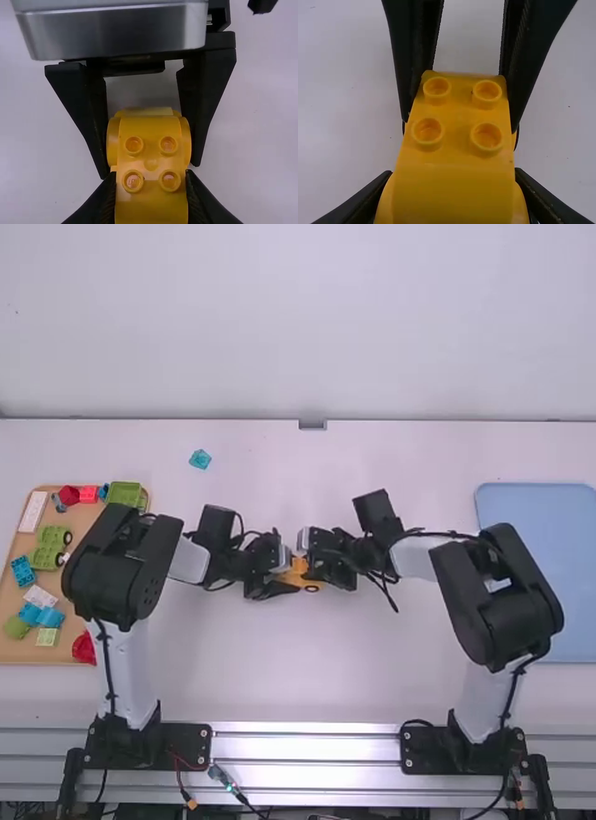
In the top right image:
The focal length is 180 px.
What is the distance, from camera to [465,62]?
16.0 centimetres

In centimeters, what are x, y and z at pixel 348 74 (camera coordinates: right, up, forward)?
(-8.6, 3.3, 15.1)

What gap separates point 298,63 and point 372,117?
10.0 centimetres

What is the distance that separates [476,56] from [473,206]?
0.460 ft

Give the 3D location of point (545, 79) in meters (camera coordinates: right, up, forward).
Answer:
(0.077, 0.028, 0.147)

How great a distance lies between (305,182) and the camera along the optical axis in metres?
0.102

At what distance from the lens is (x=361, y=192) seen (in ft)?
0.220

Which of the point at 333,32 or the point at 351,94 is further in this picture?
the point at 333,32

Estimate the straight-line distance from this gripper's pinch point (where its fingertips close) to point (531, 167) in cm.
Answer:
4.8

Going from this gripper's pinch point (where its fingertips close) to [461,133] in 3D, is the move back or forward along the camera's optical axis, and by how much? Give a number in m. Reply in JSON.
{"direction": "back", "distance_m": 0.038}

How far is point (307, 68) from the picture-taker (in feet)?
0.515

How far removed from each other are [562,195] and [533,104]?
0.062 m

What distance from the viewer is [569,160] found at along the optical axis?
0.108 meters

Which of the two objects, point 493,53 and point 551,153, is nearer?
point 551,153

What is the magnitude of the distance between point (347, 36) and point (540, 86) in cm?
19.0

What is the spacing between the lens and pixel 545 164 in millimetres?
107

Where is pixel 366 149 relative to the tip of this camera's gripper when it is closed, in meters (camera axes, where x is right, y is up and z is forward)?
(-0.053, 0.012, 0.018)

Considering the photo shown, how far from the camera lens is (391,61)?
0.528ft

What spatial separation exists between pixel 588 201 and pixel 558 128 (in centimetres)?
4.4

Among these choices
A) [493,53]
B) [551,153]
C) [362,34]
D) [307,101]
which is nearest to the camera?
[551,153]

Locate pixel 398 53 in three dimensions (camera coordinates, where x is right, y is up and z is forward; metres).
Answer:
(-0.017, 0.020, 0.059)

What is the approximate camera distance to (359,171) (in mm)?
105

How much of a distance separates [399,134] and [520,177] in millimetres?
77

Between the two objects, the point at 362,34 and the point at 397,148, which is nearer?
the point at 397,148

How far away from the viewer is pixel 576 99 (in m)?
0.135

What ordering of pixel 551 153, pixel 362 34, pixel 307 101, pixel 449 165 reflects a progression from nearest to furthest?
pixel 449 165, pixel 551 153, pixel 307 101, pixel 362 34

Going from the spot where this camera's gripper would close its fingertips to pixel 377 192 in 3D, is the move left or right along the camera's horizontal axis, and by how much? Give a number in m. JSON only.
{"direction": "left", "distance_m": 0.029}
